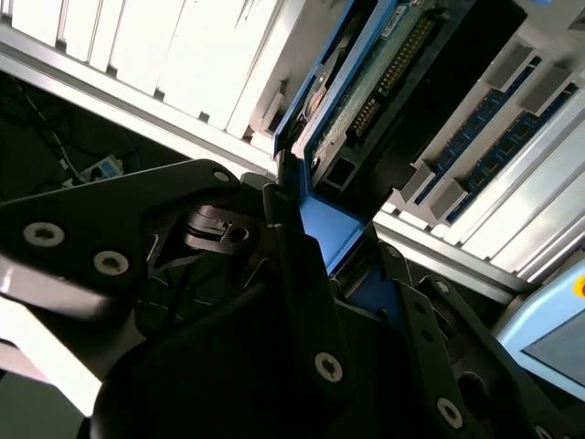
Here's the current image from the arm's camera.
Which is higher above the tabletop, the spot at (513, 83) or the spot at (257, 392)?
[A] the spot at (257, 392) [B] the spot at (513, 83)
A
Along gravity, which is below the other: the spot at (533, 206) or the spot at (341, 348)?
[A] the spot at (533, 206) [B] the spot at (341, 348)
A
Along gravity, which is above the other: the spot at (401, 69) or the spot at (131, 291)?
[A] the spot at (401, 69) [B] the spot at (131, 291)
B
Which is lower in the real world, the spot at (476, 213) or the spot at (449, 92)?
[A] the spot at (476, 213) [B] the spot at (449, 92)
A
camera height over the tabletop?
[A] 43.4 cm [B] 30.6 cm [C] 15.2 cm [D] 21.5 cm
B
